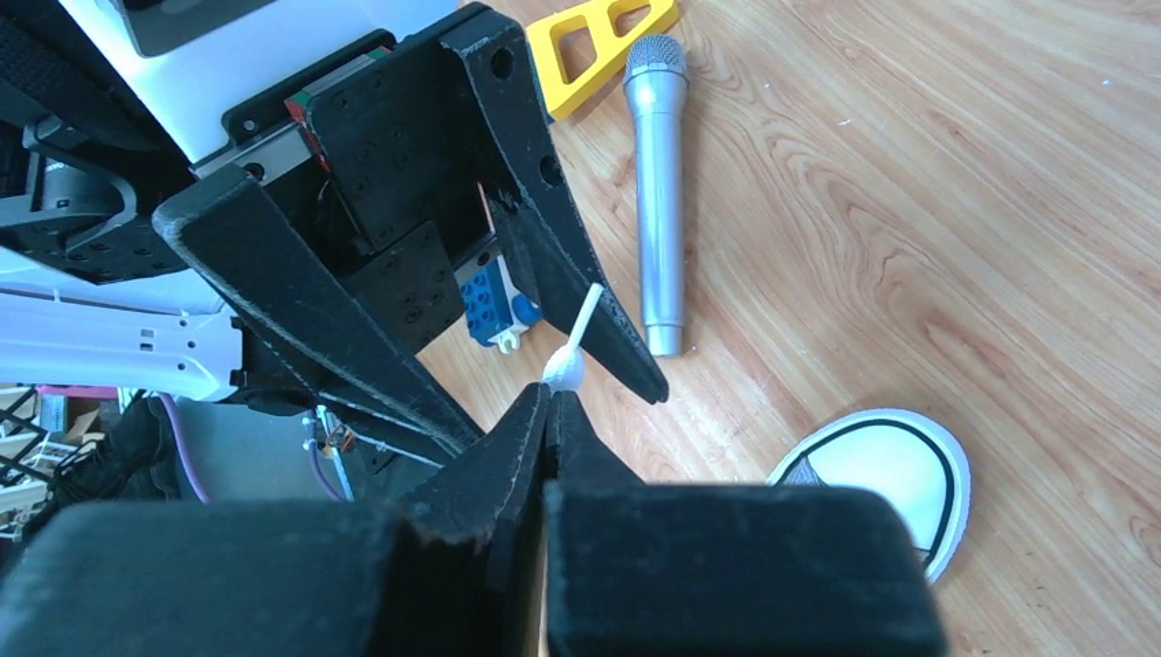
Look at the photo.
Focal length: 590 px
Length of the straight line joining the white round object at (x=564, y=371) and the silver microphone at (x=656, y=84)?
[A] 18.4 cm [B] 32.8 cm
[B] 32.8 cm
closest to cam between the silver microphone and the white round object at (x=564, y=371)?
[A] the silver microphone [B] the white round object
[B] the white round object
